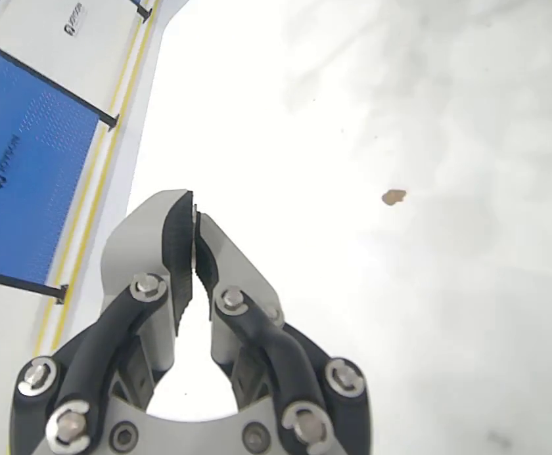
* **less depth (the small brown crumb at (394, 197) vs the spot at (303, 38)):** the small brown crumb at (394, 197)
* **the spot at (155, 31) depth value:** 2616 mm
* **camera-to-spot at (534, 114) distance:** 198 mm
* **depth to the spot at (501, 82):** 213 mm
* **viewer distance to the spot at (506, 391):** 163 mm
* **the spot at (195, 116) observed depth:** 417 mm
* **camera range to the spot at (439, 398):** 175 mm
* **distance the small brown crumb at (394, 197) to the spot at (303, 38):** 217 mm
